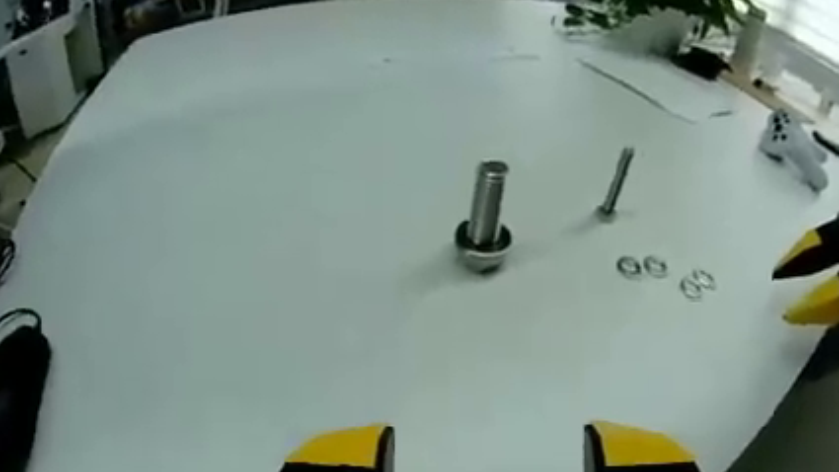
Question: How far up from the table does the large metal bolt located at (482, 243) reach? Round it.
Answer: 3 inches

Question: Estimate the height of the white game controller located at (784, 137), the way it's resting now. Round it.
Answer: 2 inches

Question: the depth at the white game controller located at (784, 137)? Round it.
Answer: 19 inches

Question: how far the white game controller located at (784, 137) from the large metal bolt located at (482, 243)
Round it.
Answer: 21 inches

